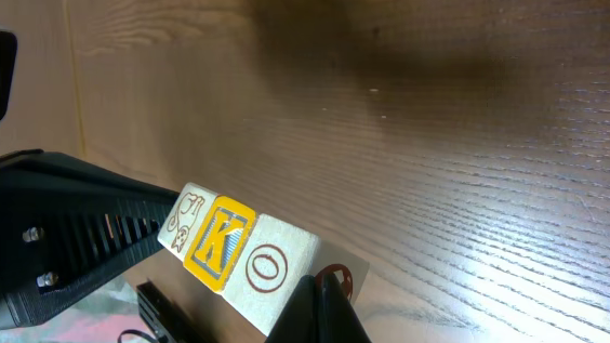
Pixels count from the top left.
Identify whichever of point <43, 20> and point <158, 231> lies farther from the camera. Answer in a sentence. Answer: Seen from the camera, of point <43, 20> and point <158, 231> the further one is point <43, 20>.
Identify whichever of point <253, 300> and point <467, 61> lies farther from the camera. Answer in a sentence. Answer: Seen from the camera, of point <253, 300> and point <467, 61> the further one is point <467, 61>.
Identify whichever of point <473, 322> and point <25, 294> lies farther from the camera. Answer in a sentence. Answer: Seen from the camera, of point <473, 322> and point <25, 294> the further one is point <473, 322>.
